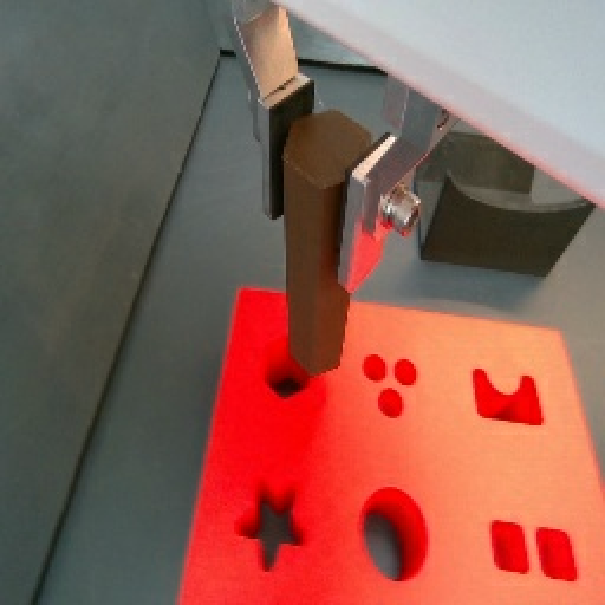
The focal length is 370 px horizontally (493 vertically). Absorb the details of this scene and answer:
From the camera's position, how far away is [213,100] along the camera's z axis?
1.470 feet

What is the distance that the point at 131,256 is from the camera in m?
0.317

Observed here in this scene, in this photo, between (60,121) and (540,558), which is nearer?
(540,558)

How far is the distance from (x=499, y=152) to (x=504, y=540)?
0.285 m

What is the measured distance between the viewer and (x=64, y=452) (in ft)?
0.807

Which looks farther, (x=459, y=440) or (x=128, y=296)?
(x=128, y=296)

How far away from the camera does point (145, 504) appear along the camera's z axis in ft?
0.817

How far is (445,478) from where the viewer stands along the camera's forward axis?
8.31 inches

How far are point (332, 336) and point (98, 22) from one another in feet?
1.078

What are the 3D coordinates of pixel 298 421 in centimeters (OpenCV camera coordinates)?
(0.2, 5.3, 22.4)

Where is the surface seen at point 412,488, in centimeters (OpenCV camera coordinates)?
(6.6, 7.8, 20.9)

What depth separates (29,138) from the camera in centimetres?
27.2

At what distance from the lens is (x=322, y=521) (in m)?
0.200

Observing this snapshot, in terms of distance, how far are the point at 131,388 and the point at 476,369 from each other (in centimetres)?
25.0

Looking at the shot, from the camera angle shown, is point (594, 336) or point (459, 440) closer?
point (459, 440)

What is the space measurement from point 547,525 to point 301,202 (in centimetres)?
19.3

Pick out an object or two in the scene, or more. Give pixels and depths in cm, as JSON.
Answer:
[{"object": "notched square", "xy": [509, 395], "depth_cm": 23.6}, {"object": "peg", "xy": [315, 261], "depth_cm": 14.0}, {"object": "star", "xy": [272, 530], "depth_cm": 24.3}]

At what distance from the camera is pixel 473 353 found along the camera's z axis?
0.810ft
